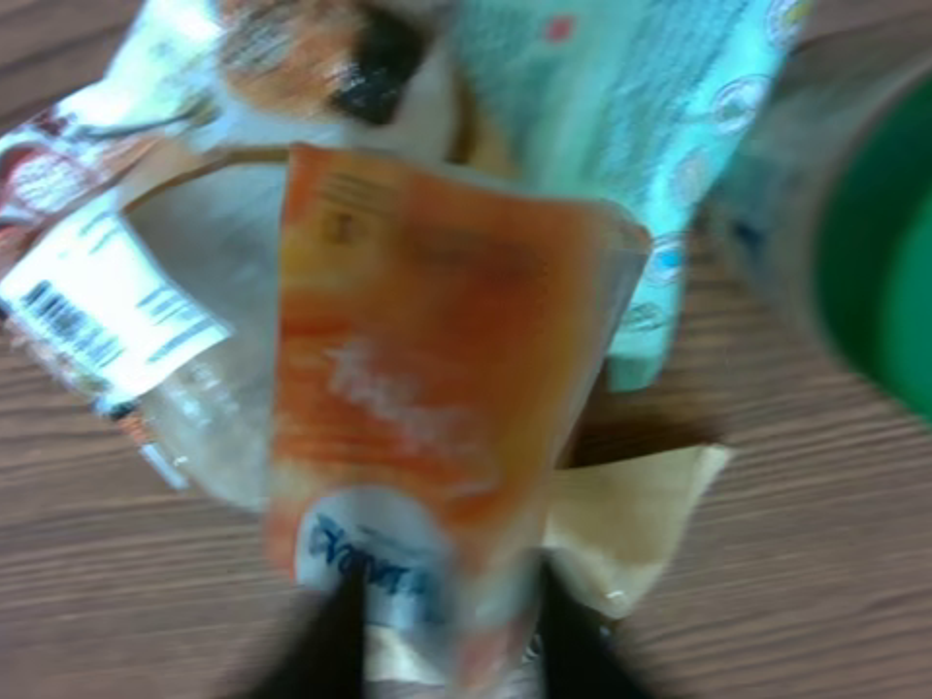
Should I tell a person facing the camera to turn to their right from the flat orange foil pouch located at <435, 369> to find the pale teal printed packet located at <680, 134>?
no

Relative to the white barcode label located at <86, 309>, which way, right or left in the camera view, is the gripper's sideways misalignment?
right

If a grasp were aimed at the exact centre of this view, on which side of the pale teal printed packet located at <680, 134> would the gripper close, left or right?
left

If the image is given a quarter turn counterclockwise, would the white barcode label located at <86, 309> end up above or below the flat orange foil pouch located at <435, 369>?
below

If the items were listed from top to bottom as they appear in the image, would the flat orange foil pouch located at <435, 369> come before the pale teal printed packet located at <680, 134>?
no

